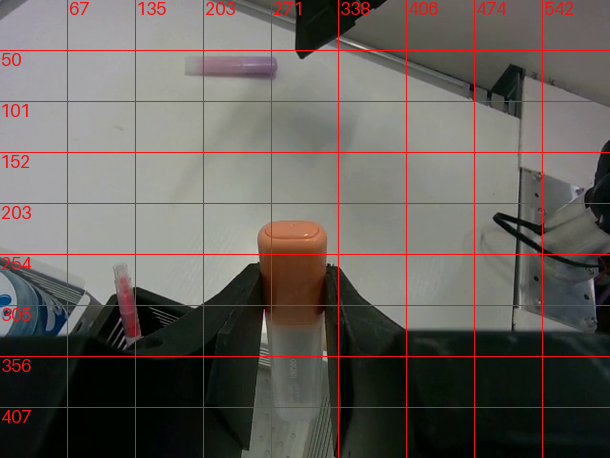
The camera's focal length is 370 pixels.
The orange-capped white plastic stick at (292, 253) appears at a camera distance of 12.7 centimetres.
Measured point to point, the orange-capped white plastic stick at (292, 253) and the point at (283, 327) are 3.6 centimetres apart.
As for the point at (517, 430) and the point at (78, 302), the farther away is the point at (78, 302).
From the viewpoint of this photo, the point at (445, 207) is 45.1 centimetres away.
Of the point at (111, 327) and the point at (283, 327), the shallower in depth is the point at (283, 327).
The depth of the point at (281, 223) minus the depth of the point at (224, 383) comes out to 5.9 centimetres.
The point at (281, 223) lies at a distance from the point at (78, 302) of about 17.2 centimetres.
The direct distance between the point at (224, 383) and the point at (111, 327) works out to 19.6 centimetres.
